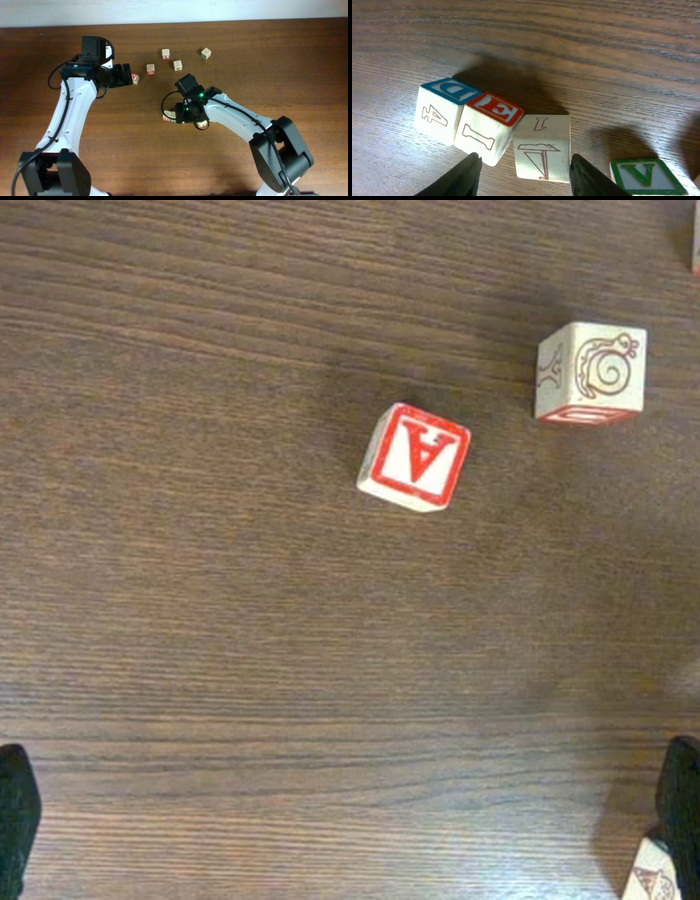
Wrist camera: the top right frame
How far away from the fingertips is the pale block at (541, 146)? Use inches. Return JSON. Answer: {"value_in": 0.5}
